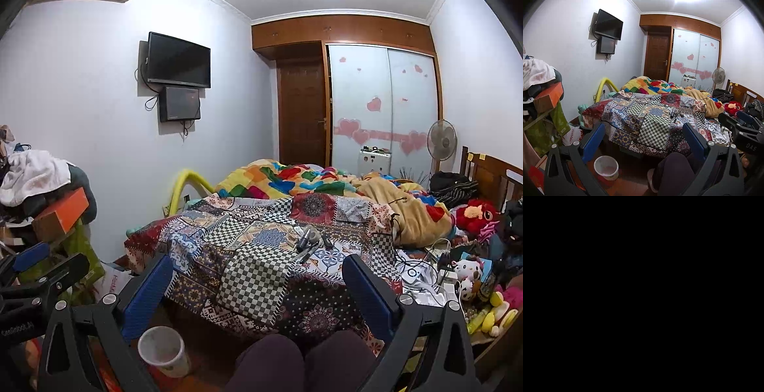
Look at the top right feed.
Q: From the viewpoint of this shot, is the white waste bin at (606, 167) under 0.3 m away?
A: no
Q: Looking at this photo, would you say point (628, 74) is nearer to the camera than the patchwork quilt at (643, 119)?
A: no
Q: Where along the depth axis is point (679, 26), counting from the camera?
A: 1.93 m
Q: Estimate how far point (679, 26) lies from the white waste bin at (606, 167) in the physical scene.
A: 3.24 m
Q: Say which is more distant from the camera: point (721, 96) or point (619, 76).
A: point (619, 76)
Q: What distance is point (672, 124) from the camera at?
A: 0.61 m
